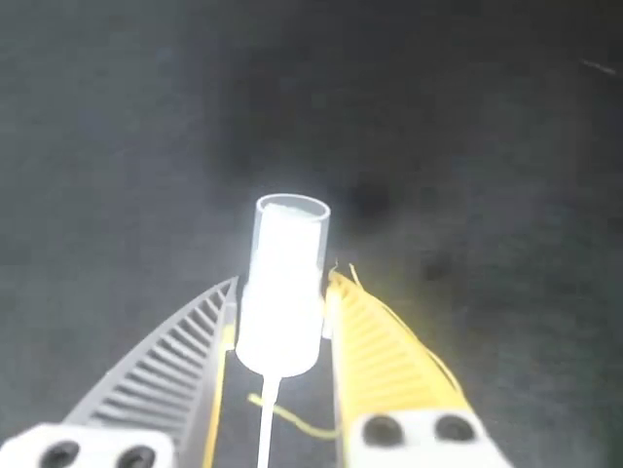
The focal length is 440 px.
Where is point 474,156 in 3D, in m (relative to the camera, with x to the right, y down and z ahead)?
(0.049, -0.020, 0.126)

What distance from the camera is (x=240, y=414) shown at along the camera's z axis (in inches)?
6.72

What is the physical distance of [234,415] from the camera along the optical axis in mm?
171

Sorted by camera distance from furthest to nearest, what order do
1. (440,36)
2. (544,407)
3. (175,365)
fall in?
(544,407) > (440,36) > (175,365)

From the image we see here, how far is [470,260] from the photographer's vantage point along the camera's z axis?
0.452 feet

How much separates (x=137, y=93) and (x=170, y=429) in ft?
0.301

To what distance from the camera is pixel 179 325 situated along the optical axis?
4.12 inches

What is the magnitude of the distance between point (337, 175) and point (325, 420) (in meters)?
0.095

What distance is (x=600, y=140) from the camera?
12.1 centimetres

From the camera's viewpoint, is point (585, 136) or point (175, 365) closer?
point (175, 365)

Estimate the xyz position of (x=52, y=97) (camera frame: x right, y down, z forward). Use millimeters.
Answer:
(-73, -38, 130)

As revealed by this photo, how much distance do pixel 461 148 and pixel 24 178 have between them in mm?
134

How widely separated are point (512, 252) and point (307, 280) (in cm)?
6.6

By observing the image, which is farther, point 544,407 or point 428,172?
point 544,407

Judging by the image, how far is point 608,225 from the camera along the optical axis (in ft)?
0.424

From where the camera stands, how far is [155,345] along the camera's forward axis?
0.097 metres

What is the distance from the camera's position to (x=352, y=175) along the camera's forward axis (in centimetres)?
13.1

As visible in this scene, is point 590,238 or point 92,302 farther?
point 92,302

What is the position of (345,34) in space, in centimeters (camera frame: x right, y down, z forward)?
(1.2, -5.1, 11.7)

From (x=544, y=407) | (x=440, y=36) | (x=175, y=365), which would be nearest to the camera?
(x=175, y=365)

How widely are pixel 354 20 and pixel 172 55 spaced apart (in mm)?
50

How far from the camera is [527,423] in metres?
0.159

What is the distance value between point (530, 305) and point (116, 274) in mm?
137
